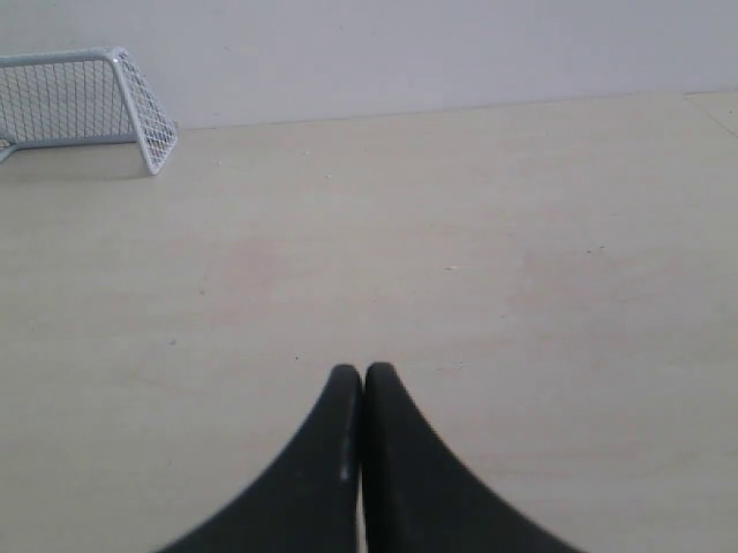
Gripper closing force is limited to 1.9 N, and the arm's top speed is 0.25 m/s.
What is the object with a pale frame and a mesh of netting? A small toy goal
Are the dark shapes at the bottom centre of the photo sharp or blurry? Somewhat blurry
How far into the scene is pixel [590, 431], counting from the camera (inches)? Approximately 11.7 in
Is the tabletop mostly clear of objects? Yes, most of the tabletop is empty.
What's the range from the camera to the goal at [87, 103] (inches)? Approximately 25.4 in
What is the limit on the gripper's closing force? 1.9 N
Which object lies further away from the lens, pixel [338, 39] or pixel [361, 312]? Pixel [338, 39]
